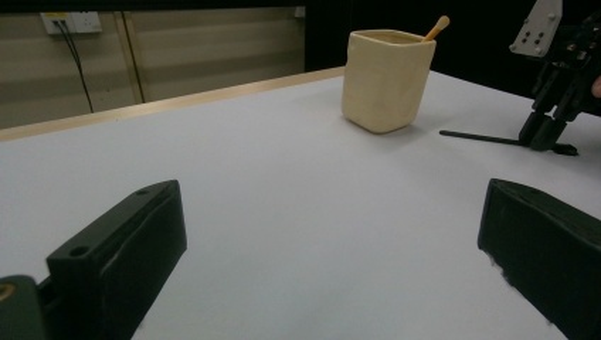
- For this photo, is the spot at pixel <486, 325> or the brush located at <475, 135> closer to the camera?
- the spot at pixel <486, 325>
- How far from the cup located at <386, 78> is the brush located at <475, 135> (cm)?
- 15.1 centimetres
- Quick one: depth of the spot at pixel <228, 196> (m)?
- 0.276 metres
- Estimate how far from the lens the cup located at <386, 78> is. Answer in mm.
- 348 millimetres
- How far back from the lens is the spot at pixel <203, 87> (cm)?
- 158.5 centimetres
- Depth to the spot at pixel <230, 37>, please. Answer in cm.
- 155.2 centimetres
